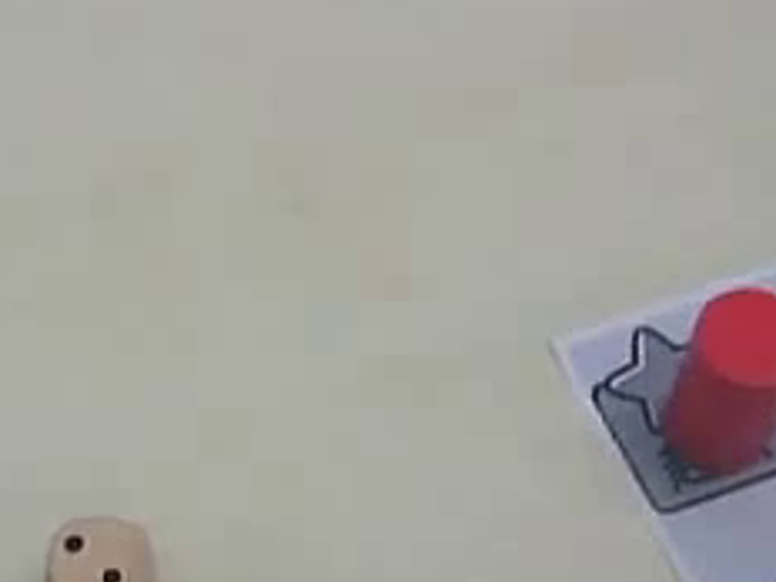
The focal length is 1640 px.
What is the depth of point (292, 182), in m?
0.582
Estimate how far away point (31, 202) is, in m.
0.582
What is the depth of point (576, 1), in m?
0.619
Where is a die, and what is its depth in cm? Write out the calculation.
Position in the image: (98, 576)
Endpoints: (45, 580), (155, 580)
Span in pixels = 155 - 45 = 110 px
Physical span ≈ 3.2 cm
Depth = focal length · physical span / span in pixels = 1640 · 3.2 / 110 = 47.7 cm
